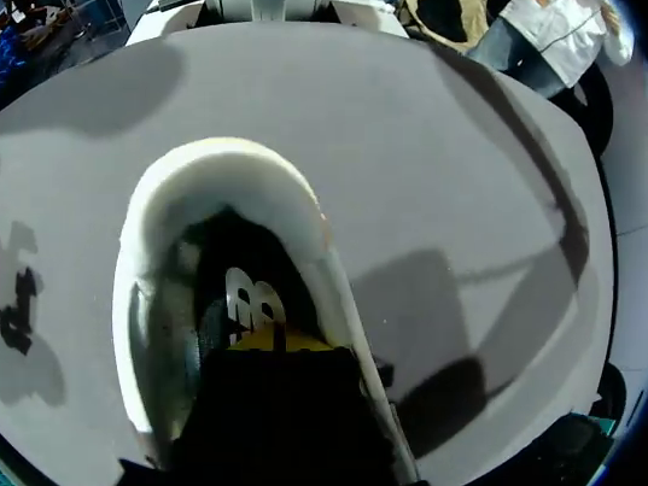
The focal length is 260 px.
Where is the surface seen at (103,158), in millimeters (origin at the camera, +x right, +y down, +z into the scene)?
(-181, -70, 144)

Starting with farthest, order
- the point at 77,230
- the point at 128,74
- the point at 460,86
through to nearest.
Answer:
the point at 460,86
the point at 128,74
the point at 77,230

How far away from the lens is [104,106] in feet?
0.490

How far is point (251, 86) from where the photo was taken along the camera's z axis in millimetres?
180

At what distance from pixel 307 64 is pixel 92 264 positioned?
0.825 ft

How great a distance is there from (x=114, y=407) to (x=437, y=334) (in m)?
0.259

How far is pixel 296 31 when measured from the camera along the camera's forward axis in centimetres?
20.2

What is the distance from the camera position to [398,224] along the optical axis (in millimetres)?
182

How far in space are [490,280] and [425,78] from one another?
0.214 meters

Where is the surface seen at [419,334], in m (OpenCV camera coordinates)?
(0.072, 0.067, 0.172)

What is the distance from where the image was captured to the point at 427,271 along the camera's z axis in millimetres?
181

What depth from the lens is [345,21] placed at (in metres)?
0.507

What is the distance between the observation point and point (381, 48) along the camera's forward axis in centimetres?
21.9

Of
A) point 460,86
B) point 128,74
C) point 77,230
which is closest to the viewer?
point 77,230

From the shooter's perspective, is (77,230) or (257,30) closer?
(77,230)

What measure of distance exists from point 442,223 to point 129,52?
14.58 inches

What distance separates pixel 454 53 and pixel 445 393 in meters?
0.401

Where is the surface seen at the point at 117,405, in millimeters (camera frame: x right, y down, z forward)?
(-151, 130, 116)

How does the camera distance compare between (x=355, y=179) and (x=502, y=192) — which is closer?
(x=355, y=179)

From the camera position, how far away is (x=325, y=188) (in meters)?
0.176

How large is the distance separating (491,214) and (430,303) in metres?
0.111

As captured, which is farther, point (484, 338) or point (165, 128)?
point (484, 338)

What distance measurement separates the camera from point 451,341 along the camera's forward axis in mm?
176
